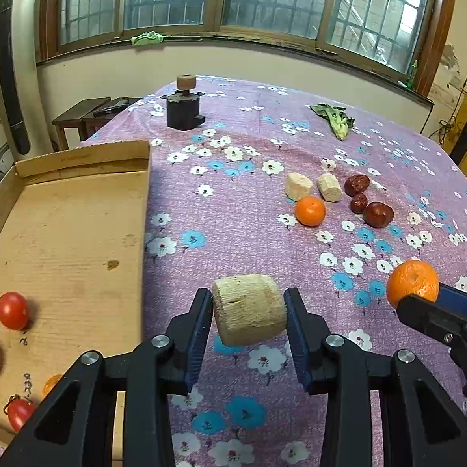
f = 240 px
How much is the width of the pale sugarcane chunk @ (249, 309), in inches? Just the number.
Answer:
1.3
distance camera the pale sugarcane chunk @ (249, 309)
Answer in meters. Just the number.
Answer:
0.103
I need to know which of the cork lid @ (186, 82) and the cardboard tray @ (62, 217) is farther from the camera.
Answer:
cork lid
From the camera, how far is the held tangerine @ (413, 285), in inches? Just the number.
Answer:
4.6
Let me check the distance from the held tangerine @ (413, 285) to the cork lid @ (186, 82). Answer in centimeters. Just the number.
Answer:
39.9
